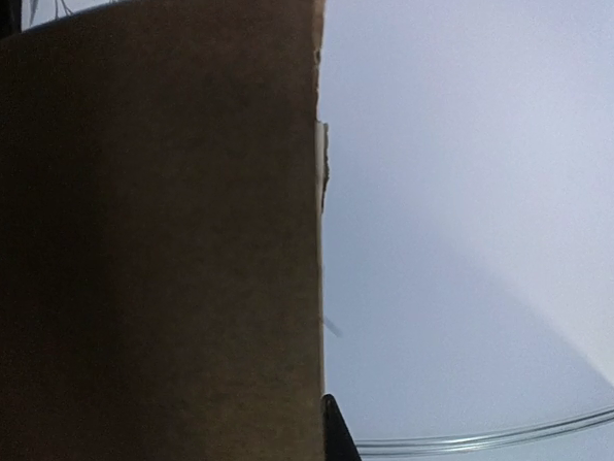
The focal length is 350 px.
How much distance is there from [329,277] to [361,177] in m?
0.170

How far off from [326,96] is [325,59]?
57 mm

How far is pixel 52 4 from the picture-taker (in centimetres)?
9.2

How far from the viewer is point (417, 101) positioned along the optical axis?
1.569 ft

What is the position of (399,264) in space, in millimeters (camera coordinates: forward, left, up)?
(553, -149, -55)

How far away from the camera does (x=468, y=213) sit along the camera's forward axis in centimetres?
51.8

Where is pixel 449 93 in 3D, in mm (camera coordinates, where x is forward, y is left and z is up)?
(468, -213, 204)

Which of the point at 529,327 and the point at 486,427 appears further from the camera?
the point at 486,427

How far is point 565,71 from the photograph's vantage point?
1.395 feet

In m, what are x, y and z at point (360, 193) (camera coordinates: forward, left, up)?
(0.527, -0.080, 0.056)

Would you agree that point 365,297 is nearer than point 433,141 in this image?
No

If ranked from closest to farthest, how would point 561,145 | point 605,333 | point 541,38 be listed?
point 541,38 → point 561,145 → point 605,333

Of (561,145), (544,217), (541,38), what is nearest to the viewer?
(541,38)

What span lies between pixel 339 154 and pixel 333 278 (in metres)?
0.201

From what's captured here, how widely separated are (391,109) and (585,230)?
41.8cm

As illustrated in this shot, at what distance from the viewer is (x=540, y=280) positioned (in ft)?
1.753

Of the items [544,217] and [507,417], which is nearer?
[544,217]

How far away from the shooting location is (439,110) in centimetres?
47.8

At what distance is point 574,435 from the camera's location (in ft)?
1.955

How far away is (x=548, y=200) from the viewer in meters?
0.493

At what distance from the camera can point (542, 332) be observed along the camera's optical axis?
563mm

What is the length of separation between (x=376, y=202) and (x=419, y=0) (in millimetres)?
323

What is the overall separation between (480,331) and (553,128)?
1.246 feet
